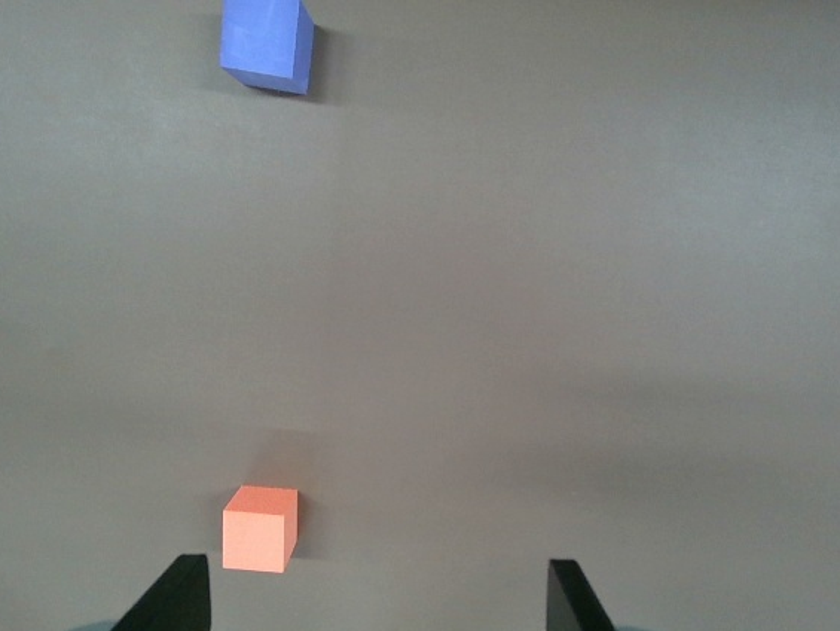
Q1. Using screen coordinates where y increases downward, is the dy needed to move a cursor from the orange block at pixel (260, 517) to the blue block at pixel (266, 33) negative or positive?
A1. Negative.

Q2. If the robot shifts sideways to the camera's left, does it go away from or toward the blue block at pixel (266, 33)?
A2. Toward.

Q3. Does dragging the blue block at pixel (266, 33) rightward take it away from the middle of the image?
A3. No.

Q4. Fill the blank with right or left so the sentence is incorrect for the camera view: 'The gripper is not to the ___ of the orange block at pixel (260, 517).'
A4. Right.

